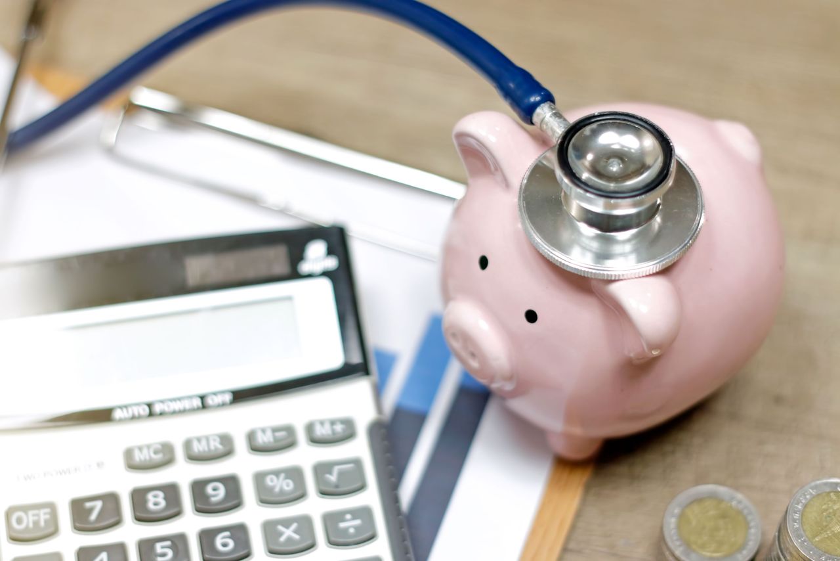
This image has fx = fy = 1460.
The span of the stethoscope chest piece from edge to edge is 5 centimetres.
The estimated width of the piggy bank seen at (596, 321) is 9 centimetres.
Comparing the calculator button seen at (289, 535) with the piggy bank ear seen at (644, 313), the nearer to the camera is the piggy bank ear.
